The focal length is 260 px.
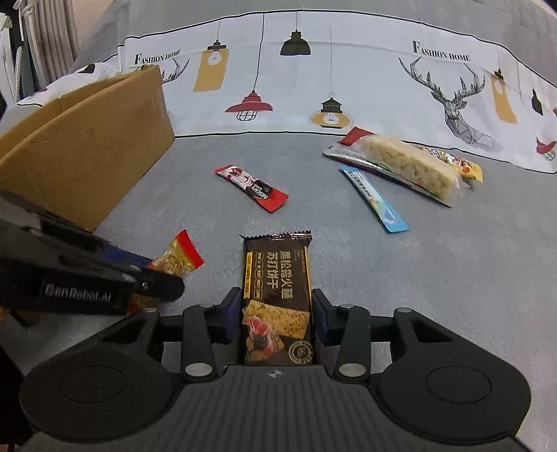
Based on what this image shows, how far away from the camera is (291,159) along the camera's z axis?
11.69 inches

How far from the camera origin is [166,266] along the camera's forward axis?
169 millimetres

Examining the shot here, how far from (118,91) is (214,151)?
0.505ft

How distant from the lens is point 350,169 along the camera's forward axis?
27.2 cm

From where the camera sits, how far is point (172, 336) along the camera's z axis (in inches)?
3.36

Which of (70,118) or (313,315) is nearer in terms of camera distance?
(313,315)

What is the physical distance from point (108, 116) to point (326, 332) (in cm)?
29.8

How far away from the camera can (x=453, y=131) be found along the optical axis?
1.092 ft

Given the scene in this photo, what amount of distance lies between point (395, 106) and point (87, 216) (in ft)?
1.52

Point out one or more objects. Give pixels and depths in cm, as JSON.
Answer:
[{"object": "patterned white cloth", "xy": [313, 80], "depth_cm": 38.8}, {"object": "dark brown cracker packet", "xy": [276, 296], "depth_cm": 13.5}, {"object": "open cardboard box", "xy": [80, 149], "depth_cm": 19.4}]

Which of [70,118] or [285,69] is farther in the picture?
[285,69]

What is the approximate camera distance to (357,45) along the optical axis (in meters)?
0.37

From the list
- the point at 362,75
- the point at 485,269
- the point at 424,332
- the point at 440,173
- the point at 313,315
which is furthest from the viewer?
the point at 362,75

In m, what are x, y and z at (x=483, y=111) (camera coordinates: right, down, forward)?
(0.390, -0.234, 0.330)

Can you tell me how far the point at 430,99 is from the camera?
1.163ft

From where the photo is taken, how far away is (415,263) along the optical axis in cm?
17.9

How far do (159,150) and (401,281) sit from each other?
0.35 metres

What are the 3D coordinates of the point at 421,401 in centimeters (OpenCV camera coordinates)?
(3.2, 3.6, 4.2)
